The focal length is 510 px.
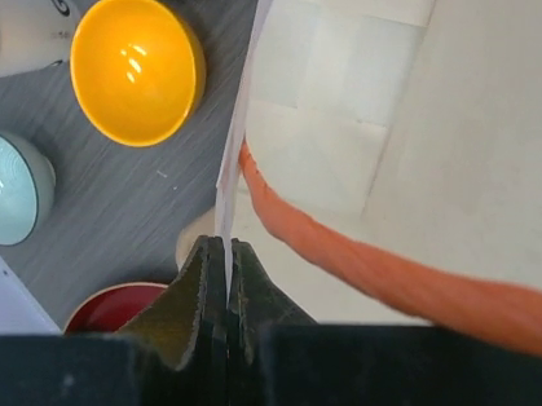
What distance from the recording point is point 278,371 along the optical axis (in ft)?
0.11

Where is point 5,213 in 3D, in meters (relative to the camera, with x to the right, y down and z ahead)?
(-0.265, 0.011, 0.490)

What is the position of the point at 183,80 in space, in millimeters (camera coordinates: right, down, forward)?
(-68, -95, 388)

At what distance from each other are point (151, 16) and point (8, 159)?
0.23 m

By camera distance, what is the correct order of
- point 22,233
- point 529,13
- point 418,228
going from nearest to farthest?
point 529,13 → point 418,228 → point 22,233

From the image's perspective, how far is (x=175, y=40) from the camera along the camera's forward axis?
0.38m

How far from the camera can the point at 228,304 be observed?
0.10m

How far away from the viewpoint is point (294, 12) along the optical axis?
0.33m

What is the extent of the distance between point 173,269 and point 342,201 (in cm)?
18.8

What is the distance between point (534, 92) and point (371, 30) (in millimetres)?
107

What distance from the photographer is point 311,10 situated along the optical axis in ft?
1.09

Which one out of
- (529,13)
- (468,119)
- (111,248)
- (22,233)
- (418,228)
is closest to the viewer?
(529,13)

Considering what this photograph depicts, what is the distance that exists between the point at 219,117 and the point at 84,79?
0.11 m

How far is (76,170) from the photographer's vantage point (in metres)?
0.49

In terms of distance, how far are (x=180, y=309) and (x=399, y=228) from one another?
302 mm

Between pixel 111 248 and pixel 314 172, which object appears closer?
pixel 314 172

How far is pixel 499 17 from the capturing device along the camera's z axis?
0.31 m

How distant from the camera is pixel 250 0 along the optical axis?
37.8cm

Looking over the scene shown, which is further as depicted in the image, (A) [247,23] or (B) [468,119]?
(A) [247,23]

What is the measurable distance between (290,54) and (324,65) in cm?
2.4

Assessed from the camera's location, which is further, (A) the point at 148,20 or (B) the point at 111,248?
(B) the point at 111,248

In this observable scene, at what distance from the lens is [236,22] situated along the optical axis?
387mm

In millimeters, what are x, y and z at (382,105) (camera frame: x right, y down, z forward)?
(77, -68, 357)
